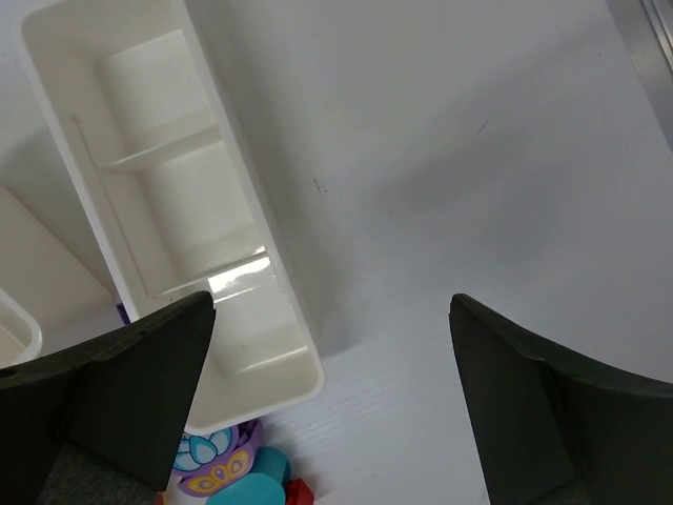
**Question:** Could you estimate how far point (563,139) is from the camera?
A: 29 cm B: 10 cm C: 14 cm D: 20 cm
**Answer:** A

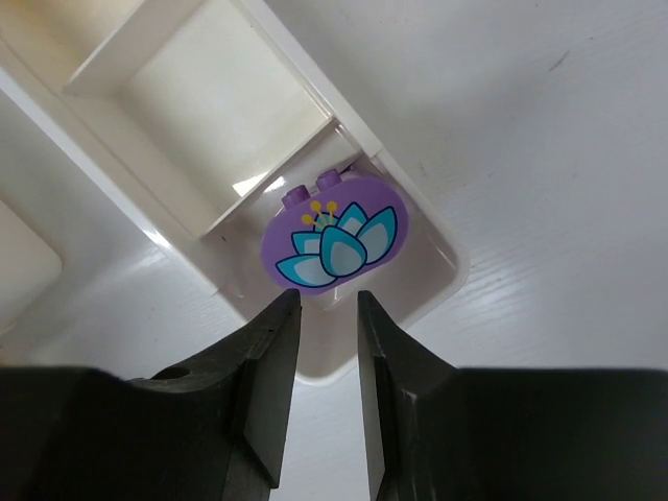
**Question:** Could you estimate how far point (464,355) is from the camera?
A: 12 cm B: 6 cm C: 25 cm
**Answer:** C

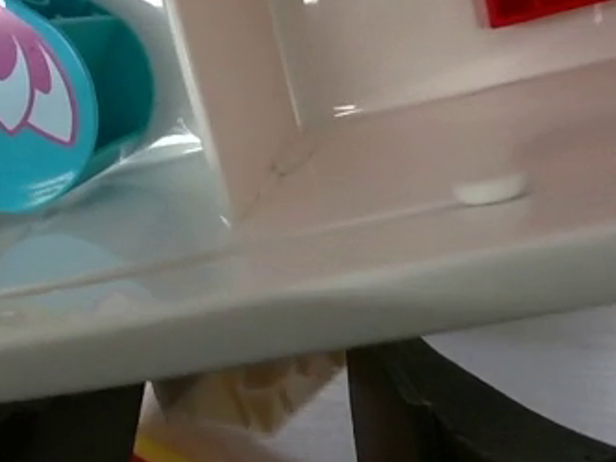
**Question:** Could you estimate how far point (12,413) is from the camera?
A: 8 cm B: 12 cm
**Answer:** A

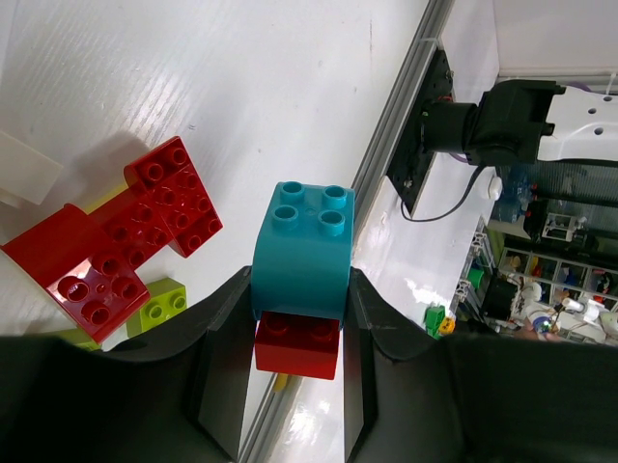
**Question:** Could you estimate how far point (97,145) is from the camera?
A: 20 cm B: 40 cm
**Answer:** A

